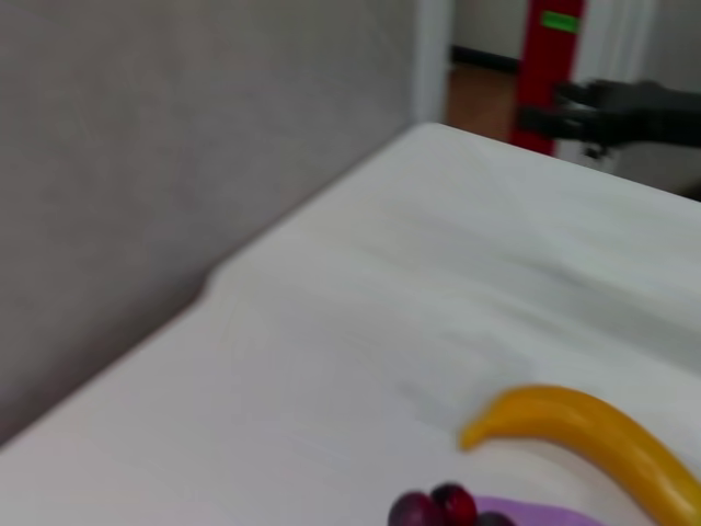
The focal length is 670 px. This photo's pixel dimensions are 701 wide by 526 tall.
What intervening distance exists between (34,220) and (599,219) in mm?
540

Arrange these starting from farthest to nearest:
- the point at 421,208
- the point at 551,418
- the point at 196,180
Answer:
the point at 421,208
the point at 196,180
the point at 551,418

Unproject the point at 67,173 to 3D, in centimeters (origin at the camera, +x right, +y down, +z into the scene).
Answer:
(-21.0, -7.0, 51.3)

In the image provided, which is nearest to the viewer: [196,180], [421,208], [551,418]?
[551,418]

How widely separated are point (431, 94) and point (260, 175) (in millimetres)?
301

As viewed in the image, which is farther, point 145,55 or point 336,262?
point 336,262

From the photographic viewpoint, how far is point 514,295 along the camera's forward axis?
626mm

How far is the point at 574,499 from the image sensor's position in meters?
0.47

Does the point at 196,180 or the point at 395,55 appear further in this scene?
the point at 395,55

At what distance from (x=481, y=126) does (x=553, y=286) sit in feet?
4.78

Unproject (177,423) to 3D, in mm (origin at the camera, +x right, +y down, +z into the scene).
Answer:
(-131, 125, 532)

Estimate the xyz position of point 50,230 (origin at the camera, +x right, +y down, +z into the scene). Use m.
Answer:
(-0.225, -0.027, 0.519)

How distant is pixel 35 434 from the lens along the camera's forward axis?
530 mm

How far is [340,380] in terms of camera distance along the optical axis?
55.7 centimetres

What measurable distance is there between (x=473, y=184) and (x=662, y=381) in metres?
0.31

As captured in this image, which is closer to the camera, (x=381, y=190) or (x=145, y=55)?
(x=145, y=55)

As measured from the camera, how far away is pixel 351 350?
584mm

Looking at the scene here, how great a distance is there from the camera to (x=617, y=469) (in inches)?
18.12

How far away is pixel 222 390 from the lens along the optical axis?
55.5 cm

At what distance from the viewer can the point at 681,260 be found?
25.69 inches

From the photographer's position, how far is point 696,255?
2.151 ft

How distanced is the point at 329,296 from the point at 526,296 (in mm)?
184

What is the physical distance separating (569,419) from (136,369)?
35.3 centimetres
